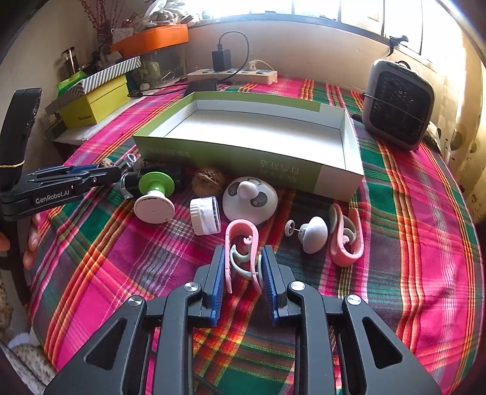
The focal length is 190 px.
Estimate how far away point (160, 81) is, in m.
0.483
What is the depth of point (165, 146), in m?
0.177
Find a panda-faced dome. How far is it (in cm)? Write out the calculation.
Position in the image: (249, 200)
Edge pixels: (222, 196), (277, 206)
Apparent size = √((277 - 222)² + (206 - 196)²) = 56 px
Real size ≈ 4.4 cm
Distance = focal length × real size / apparent size = 190 × 4.4 / 56 = 14.9 cm
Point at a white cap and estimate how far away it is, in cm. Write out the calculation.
Position in the image: (205, 216)
Edge pixels: (202, 197), (207, 234)
Apparent size = √((207 - 202)² + (234 - 197)²) = 37 px
Real size ≈ 2.6 cm
Distance = focal length × real size / apparent size = 190 × 2.6 / 37 = 13.4 cm
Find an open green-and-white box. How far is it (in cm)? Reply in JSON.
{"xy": [231, 158], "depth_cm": 16.1}
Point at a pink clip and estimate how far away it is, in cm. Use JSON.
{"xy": [241, 222], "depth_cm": 12.4}
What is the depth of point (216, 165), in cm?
17.5
